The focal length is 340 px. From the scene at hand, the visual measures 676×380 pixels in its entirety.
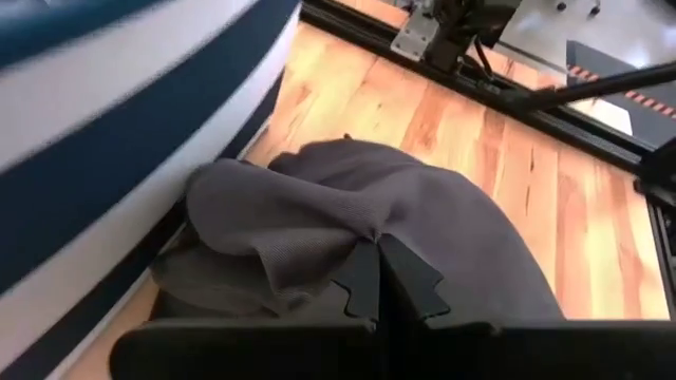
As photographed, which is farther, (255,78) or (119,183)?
(255,78)

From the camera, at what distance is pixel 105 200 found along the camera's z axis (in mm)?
153

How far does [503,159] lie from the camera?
488 mm

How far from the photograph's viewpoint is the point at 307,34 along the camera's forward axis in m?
0.548

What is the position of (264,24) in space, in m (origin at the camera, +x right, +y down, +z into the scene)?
(-0.050, -0.111, 0.225)

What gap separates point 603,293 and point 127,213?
0.480 meters

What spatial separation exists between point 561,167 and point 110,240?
563mm

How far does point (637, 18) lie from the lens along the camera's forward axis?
3.032 m

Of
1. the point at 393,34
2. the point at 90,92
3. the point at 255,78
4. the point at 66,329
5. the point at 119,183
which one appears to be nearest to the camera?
the point at 90,92

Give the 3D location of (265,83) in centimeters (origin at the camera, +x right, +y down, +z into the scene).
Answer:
(-6.6, -9.6, 30.2)

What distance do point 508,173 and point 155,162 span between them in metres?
0.443

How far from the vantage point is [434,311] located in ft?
0.199

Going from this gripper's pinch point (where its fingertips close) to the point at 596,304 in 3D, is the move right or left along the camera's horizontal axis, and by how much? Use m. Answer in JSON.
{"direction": "right", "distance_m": 0.278}

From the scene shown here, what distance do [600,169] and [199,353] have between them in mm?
649

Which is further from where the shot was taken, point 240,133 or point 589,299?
point 589,299

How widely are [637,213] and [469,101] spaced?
28.9cm

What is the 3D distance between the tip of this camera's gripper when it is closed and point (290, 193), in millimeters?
43

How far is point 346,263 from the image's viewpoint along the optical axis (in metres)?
0.083

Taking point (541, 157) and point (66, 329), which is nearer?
point (66, 329)

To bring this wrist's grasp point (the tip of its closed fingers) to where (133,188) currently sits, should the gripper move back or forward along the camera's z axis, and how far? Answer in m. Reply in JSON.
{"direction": "forward", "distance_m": 0.062}

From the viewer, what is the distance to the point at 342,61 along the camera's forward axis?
0.529 metres

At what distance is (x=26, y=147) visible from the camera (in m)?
0.101

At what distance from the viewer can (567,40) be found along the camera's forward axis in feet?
8.548

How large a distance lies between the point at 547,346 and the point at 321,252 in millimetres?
92

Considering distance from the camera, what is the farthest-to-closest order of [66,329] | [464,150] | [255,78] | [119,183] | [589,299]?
[464,150] > [589,299] > [255,78] > [66,329] > [119,183]

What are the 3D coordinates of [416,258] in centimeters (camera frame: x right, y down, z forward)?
(1.9, 1.7, 8.7)

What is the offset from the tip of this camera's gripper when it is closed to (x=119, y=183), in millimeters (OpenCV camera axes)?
(-112, -24, 46)
